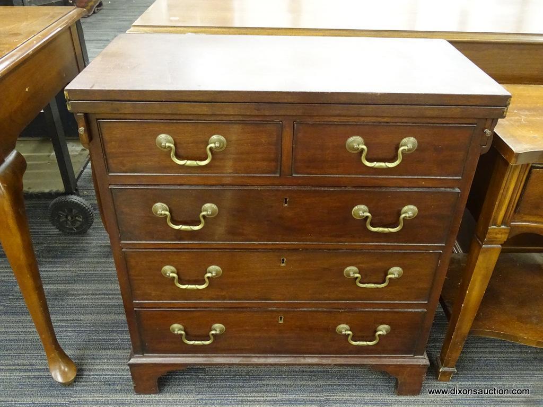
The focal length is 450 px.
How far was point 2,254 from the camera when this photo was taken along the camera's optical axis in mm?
1663

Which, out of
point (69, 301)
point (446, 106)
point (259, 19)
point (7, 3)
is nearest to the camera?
point (446, 106)

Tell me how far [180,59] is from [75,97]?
23 cm

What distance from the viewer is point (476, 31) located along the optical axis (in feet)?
3.84

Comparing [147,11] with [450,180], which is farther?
[147,11]

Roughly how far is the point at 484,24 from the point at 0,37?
1240mm

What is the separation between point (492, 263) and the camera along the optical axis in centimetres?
103

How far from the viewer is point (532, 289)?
4.36 feet

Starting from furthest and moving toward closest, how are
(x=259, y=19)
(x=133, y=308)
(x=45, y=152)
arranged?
(x=45, y=152) > (x=259, y=19) > (x=133, y=308)

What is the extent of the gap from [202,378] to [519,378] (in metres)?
0.89

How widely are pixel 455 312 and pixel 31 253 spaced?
104 cm

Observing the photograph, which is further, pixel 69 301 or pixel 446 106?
pixel 69 301

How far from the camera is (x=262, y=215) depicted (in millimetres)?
917

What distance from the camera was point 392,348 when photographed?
3.74ft

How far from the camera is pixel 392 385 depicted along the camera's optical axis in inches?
48.8

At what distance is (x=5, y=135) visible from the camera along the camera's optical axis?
95cm

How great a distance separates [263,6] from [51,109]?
0.83m

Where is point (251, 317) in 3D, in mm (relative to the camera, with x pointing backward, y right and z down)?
(-1086, -49, 277)

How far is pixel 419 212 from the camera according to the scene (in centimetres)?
91

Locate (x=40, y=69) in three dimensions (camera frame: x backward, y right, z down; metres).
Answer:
(-1.12, -0.58, -0.34)

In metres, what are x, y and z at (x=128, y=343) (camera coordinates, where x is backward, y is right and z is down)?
(-1.34, -0.43, 0.42)

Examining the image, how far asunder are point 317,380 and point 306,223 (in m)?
0.56
